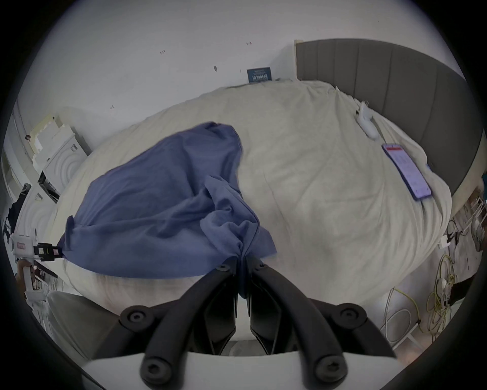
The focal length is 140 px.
Tell me by how much the surface at (322,143) is farther from the camera than the surface at (296,184). (in cm) Digits only.
4.6

I need the actual distance from the surface at (296,184) to the surface at (238,124), not the on-screen one. (in cm) Digits only.
25.0

How far off is the surface at (208,188) from the surface at (322,143), in cm? Digits only.
24.5

Measure how far the surface at (227,163) and the surface at (338,270) are from each other. (in cm) Digits only.
25.2

how far away is the surface at (338,270) from the camera in this shot
(in cm) Digits only.
13.4

Which would the camera see as farther away: the surface at (238,124) or the surface at (208,188)?
surface at (238,124)

